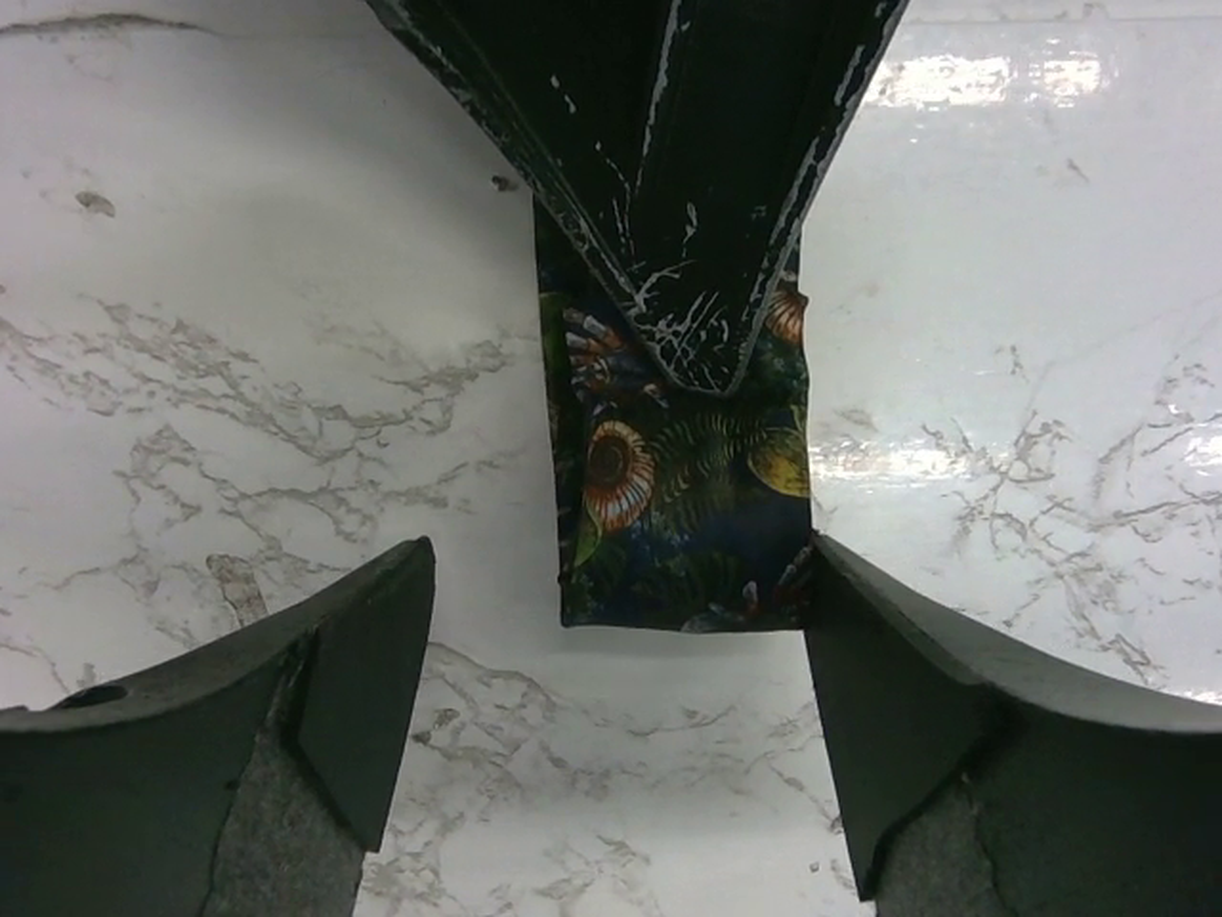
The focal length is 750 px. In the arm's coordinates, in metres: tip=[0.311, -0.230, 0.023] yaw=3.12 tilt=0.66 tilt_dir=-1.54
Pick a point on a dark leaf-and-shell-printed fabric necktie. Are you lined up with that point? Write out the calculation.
Dark leaf-and-shell-printed fabric necktie: pixel (680, 486)
Going straight down, the gripper lands at: (613, 555)
Offset right in the image: about 0.013 m
Offset up in the image: about 0.018 m
Image right, in the arm's axes = (cos(yaw), sin(yaw)) = (cos(3.12), sin(3.12)) = (-1.000, 0.022)
Image up, in the arm's axes = (-sin(yaw), cos(yaw)) = (-0.022, -1.000)
Move = offset right * image right + offset up * image up = 0.013 * (-1.000, 0.022) + 0.018 * (-0.022, -1.000) = (-0.013, -0.018) m
Goal = tip + move = (0.311, -0.230) + (-0.013, -0.018) = (0.298, -0.248) m
Distance to move = sqrt((-0.013)^2 + (-0.018)^2) = 0.022 m
Lined up (within 0.02 m)? 0.022 >= 0.02, so no
